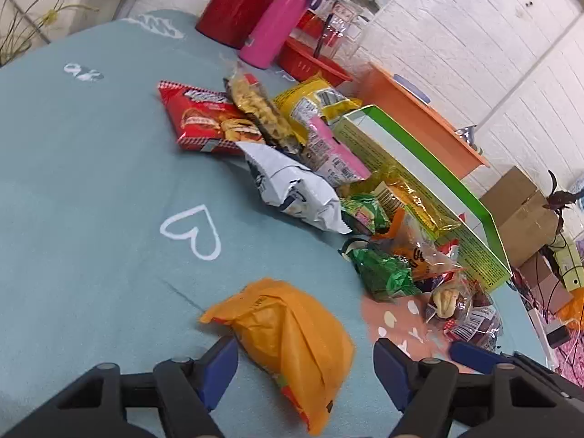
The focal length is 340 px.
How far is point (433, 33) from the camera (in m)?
0.654
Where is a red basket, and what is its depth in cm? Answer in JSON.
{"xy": [311, 62], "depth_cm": 57.1}
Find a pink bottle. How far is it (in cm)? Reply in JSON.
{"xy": [280, 20], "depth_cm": 47.5}
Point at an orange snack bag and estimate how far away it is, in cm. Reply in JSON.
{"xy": [293, 343], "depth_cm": 15.1}
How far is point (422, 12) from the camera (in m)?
0.614
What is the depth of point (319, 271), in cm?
26.5
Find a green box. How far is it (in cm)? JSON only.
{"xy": [436, 171], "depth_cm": 52.2}
